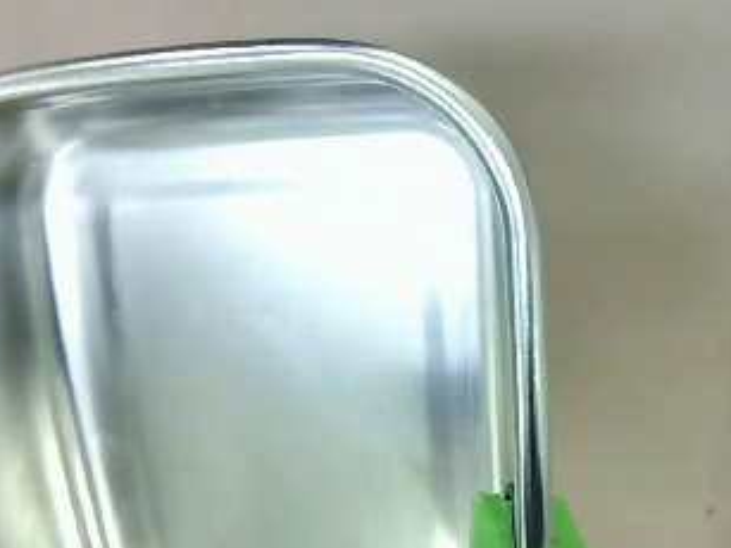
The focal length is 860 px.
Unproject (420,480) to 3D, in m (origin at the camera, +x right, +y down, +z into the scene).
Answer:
(0.018, 0.072, 0.297)

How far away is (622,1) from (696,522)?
0.665ft

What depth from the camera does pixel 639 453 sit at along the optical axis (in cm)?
31.4

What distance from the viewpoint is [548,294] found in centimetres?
31.1

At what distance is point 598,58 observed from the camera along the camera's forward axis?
29.5 centimetres

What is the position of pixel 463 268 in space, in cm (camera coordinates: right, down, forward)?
(3.0, -0.2, 27.0)

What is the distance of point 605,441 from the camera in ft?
1.04

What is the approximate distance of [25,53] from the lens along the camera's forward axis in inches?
13.44

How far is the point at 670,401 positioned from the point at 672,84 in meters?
0.12

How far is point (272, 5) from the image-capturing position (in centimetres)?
31.7

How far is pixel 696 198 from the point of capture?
11.63 inches

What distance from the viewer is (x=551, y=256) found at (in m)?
0.31

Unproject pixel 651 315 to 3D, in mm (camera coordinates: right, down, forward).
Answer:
(105, 15, 305)

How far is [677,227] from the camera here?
0.30m
